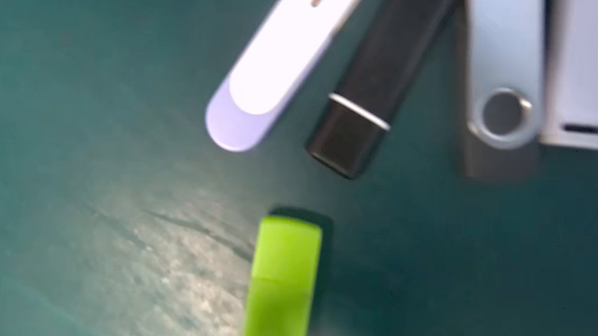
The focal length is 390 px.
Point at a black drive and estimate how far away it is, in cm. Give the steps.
Pixel: (381, 68)
Edges: (354, 53), (412, 84)
Span in pixels = sqrt((412 - 354)^2 + (84 - 53)^2) = 66 px
Actual span: about 1.8 cm
Depth = focal length * actual span / span in pixels = 390 * 1.8 / 66 = 10.6 cm
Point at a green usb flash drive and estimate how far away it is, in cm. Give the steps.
Pixel: (279, 321)
Edges: (246, 309), (309, 323)
Span in pixels = sqrt((309 - 246)^2 + (323 - 309)^2) = 65 px
Actual span: about 1.9 cm
Depth = focal length * actual span / span in pixels = 390 * 1.9 / 65 = 11.4 cm
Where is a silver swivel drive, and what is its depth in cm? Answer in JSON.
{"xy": [502, 50], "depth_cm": 10.2}
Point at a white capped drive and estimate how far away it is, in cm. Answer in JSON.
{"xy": [596, 27], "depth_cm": 10.0}
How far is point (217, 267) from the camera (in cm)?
12.4
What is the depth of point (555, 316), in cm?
11.1
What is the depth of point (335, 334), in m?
0.120
